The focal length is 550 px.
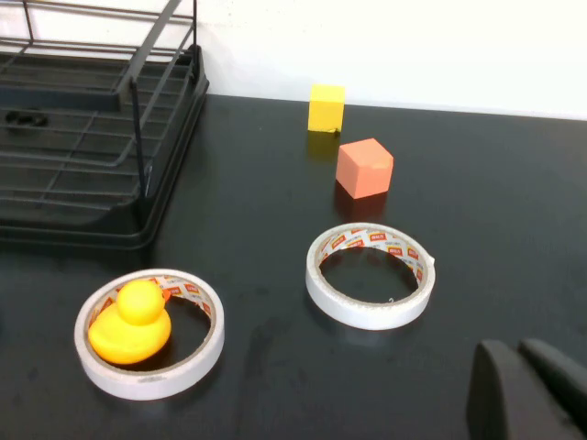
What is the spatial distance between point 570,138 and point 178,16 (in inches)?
17.22

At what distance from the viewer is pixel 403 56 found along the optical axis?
0.612 meters

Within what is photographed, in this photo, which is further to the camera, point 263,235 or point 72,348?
point 263,235

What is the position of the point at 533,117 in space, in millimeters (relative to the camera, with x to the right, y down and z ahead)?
(265, -125, 615)

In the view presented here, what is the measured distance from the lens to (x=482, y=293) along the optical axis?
1.366 feet

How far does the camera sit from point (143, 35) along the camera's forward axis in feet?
2.093

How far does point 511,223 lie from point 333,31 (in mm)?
279

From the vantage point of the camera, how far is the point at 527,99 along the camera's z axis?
633mm

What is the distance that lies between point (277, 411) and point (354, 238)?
0.158m

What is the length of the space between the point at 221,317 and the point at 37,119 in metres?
0.313

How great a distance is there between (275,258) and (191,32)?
31.3 centimetres

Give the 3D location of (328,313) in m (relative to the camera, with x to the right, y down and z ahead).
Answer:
(0.026, 0.057, 0.390)

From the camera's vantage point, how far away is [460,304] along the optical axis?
1.335 feet

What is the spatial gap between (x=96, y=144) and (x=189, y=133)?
88 mm

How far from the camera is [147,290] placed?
35.3cm

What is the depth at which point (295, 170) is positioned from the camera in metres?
0.519

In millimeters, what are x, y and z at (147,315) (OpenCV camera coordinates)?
(-89, 52, 346)

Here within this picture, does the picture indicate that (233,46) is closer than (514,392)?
No

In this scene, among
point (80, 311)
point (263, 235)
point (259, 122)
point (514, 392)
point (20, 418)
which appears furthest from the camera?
point (259, 122)

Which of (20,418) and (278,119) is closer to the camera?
(20,418)

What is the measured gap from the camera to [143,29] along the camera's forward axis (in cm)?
63.5

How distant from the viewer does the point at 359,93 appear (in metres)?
0.640

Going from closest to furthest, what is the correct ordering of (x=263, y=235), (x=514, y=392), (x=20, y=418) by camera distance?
(x=514, y=392)
(x=20, y=418)
(x=263, y=235)
